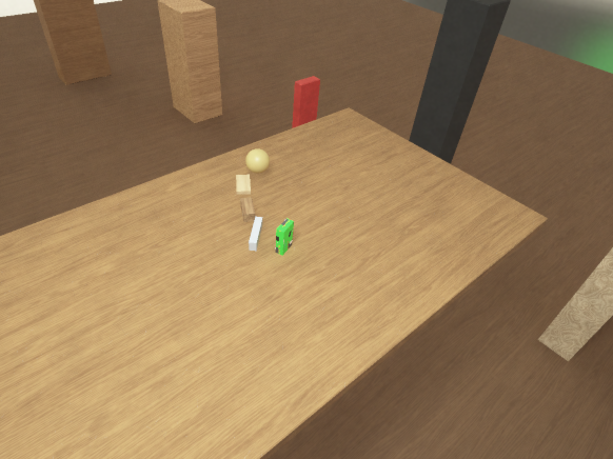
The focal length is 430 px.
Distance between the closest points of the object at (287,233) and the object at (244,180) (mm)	173 mm
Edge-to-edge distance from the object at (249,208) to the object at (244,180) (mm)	40 mm
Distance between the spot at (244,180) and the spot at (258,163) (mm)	50 mm
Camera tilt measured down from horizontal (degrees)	42°
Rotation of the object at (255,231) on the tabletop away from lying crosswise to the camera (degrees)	85°
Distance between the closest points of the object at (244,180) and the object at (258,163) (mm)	10 mm
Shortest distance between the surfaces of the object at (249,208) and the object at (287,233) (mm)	87 mm
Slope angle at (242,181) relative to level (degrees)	0°
